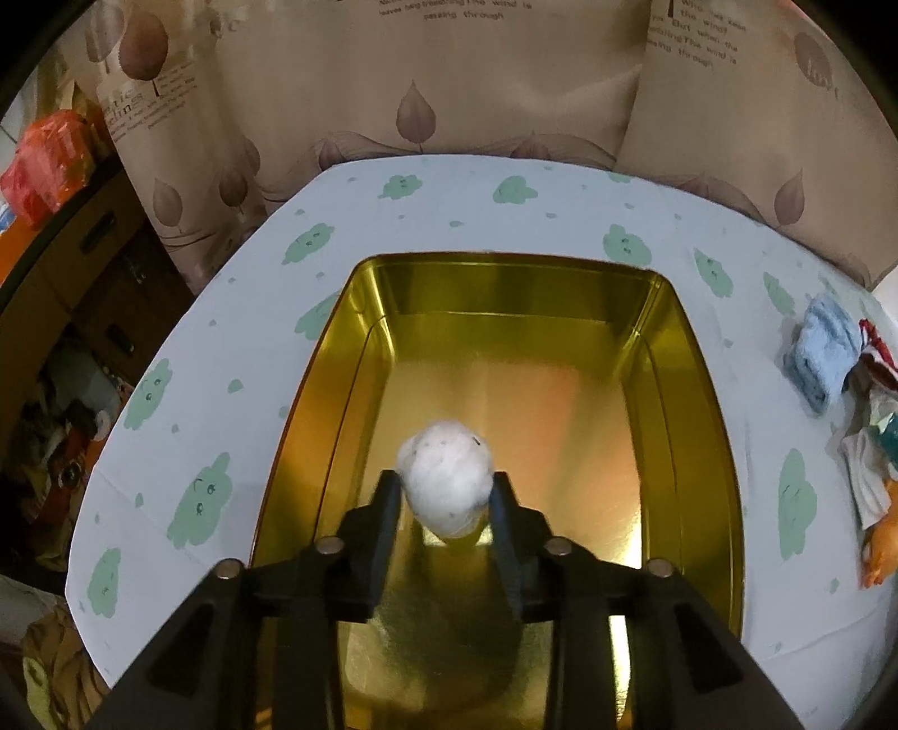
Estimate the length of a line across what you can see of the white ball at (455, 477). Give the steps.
Real size: about 3.1 cm
Edge pixels: (406, 496), (493, 464)
Size in pixels = sqrt((493 - 406)^2 + (496 - 464)^2) = 93 px
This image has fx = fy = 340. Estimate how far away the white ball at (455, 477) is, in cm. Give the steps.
Distance from the camera = focal length * real size / size in pixels = 340 * 3.1 / 93 = 11.3 cm
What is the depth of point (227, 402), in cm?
19.5
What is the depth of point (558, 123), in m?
0.298
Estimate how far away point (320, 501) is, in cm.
14.9
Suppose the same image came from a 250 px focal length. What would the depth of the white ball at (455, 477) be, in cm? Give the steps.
Distance from the camera = focal length * real size / size in pixels = 250 * 3.1 / 93 = 8.3 cm
